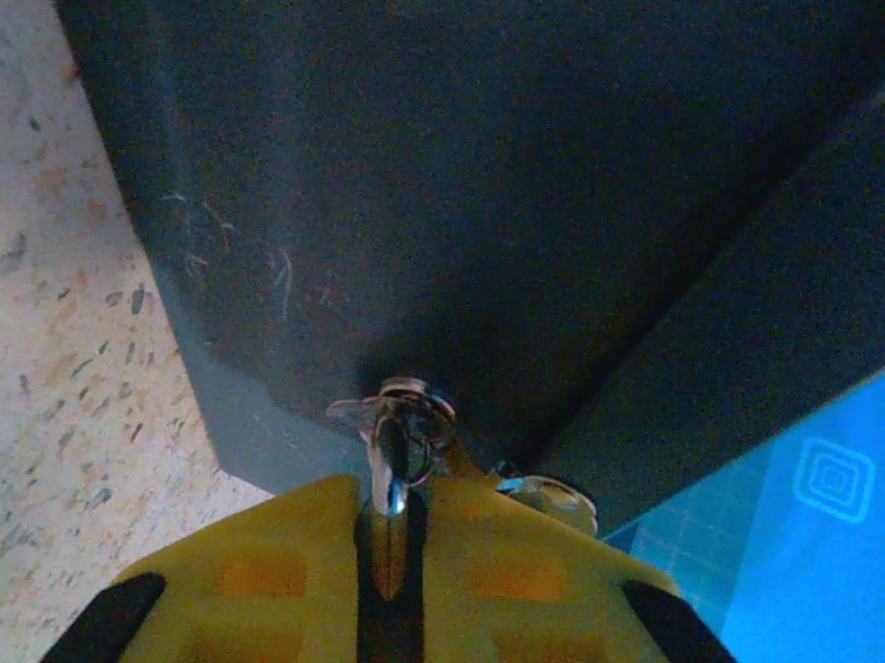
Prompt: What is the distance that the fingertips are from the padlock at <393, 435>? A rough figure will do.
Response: Approx. 2 cm.

